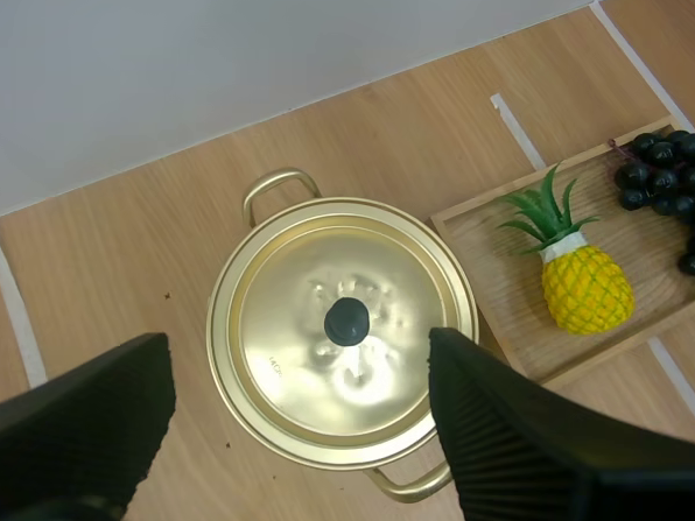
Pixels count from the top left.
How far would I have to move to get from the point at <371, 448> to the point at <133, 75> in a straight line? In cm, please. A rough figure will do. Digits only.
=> 28
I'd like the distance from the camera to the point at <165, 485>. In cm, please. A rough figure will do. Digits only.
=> 32
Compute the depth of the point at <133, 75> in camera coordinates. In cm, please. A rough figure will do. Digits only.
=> 30
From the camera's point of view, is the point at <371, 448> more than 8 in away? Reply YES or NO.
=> YES
